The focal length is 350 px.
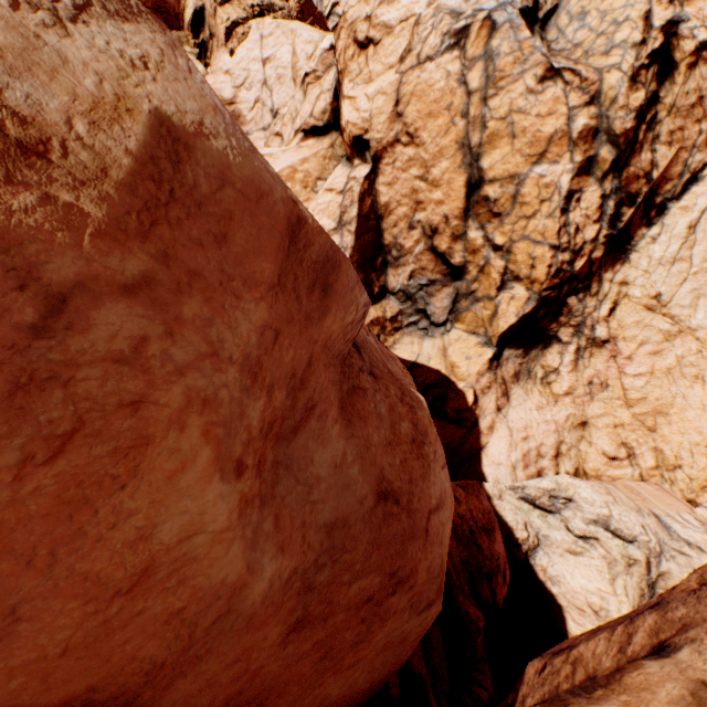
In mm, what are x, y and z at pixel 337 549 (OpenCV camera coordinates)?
(-156, 1912, 3447)

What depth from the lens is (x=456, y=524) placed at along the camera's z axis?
13.3 metres

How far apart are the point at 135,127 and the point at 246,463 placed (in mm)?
1888

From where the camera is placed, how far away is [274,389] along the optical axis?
2.67m

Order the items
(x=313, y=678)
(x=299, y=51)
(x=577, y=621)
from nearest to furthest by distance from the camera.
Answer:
1. (x=313, y=678)
2. (x=577, y=621)
3. (x=299, y=51)

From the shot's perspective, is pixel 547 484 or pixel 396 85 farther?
pixel 396 85

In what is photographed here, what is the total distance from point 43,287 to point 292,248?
5.11ft

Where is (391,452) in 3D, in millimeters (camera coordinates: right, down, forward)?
(504, 1308, 4676)

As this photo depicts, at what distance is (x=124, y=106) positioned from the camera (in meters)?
1.53

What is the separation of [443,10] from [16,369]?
76.8ft

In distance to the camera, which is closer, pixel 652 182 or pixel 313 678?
pixel 313 678

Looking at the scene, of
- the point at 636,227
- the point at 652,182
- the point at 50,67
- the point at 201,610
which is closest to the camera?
the point at 50,67

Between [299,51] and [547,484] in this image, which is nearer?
[547,484]

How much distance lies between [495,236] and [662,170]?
7.77 meters

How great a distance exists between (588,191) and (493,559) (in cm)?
1620

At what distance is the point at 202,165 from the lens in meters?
1.86

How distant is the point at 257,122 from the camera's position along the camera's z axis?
3478 cm

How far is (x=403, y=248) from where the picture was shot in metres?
20.6

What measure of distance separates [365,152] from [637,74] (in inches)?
478

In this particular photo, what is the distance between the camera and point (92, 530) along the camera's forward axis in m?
1.47

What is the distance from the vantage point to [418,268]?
68.0 ft

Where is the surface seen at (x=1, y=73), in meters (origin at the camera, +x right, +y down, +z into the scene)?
(-1.21, -0.96, 1.22)

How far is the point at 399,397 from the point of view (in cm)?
567
